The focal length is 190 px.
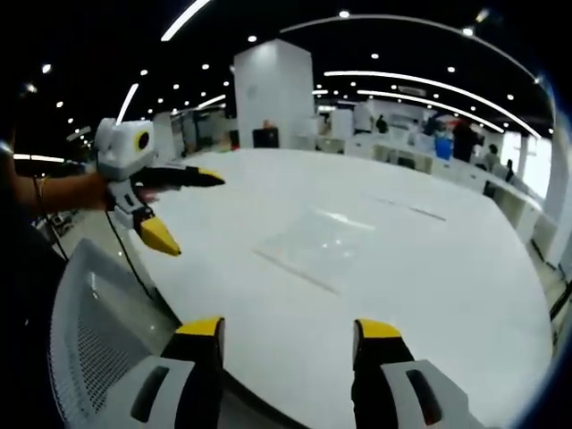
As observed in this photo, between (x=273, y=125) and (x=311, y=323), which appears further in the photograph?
(x=273, y=125)

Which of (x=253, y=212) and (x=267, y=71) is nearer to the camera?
(x=253, y=212)

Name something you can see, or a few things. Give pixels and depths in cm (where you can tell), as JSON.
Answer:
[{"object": "resealable bag", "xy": [320, 248], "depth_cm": 35.6}, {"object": "white table", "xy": [447, 295]}]

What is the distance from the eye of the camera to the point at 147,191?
199 millimetres

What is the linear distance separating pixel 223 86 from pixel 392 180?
4247 millimetres

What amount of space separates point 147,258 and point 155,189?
0.219 m

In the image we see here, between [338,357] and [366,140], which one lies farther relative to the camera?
[366,140]

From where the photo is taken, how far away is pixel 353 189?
2.012 ft

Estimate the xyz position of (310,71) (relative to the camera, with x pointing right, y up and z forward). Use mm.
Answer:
(359, 2410, 2158)

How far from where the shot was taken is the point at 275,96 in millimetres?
2023

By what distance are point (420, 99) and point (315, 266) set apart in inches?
221.84

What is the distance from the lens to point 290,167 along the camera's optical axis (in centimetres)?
87.4

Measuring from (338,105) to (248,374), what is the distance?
4.220 meters

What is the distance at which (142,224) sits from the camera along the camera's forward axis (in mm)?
132

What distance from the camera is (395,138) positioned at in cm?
178.7

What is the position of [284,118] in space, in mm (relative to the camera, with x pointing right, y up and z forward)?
(-34, 1445, 2210)

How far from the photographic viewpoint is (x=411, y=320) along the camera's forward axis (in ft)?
0.665

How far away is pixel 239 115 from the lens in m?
2.344
